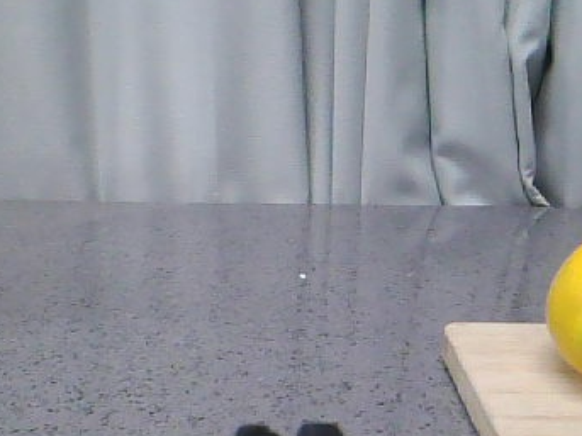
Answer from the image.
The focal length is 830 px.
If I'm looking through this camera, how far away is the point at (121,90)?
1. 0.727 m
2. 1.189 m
1. 0.727 m

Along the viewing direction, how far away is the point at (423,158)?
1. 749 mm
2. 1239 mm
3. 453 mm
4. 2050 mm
1. 749 mm

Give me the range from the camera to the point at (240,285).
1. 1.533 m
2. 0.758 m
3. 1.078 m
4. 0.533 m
4. 0.533 m

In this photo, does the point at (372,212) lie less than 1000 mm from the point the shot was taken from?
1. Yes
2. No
1. Yes

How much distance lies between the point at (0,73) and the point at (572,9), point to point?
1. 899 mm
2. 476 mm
2. 476 mm

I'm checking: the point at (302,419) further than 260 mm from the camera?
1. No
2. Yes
2. Yes

